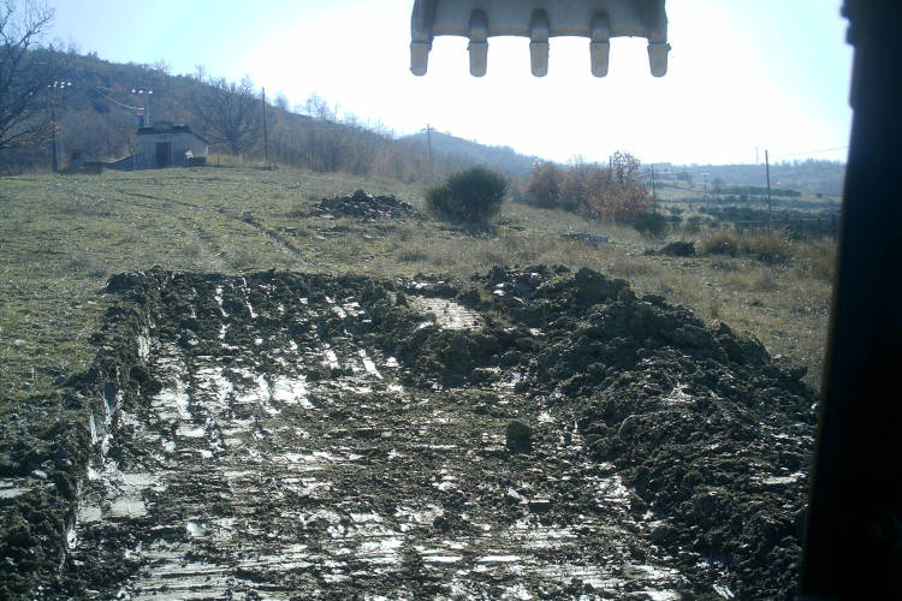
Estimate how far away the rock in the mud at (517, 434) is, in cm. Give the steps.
Opposite edges: (518, 420), (518, 452)
Physical span ≈ 28.2 cm
Apparent span = 452 - 420 = 32 px
Focal length ≈ 780 px
Distance from the camera = focal length × physical span / apparent span = 780 × 28.2 / 32 = 687.4 cm
